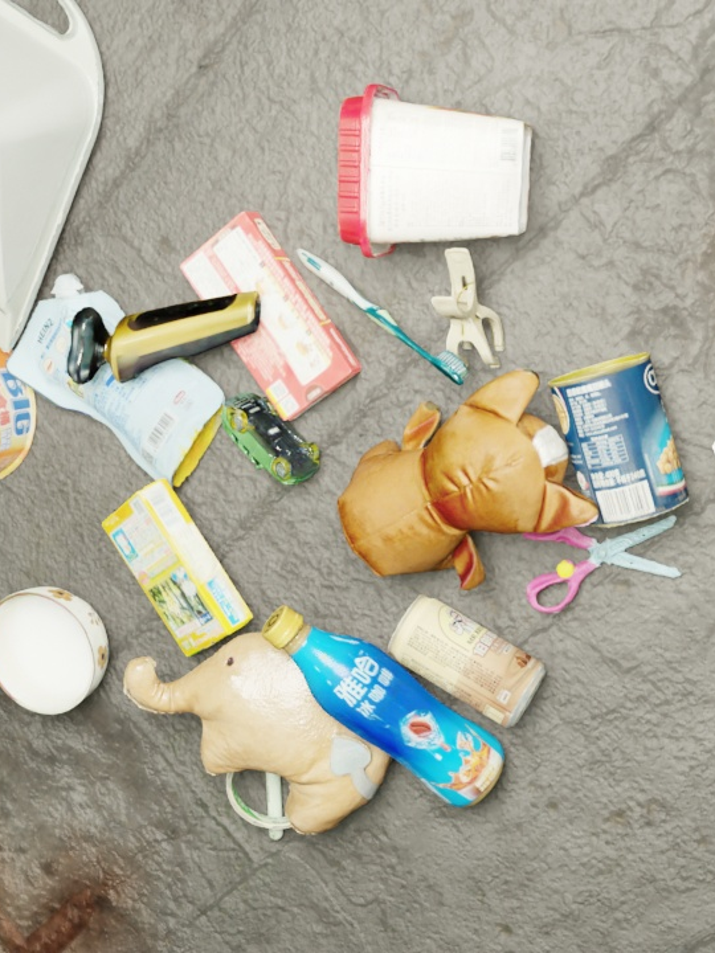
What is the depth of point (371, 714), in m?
0.916
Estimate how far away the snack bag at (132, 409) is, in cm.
101.8
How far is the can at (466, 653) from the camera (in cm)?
95.8
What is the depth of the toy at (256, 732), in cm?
99.7
